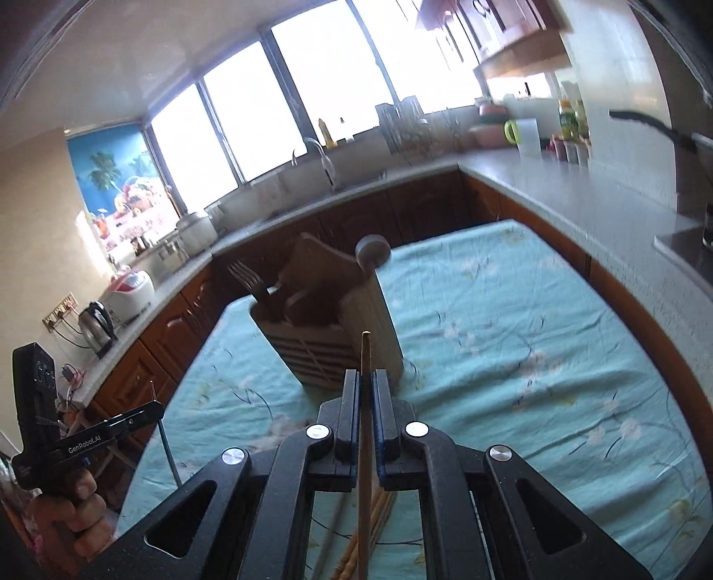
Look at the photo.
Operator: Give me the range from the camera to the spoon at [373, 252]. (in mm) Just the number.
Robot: 270
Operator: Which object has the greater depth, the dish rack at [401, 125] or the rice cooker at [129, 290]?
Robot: dish rack
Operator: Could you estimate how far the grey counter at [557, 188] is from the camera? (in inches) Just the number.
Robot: 19.7
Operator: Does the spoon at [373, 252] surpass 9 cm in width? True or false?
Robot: false
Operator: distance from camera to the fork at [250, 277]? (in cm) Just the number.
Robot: 31.8
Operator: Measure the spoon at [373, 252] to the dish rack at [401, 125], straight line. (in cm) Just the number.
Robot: 140.6
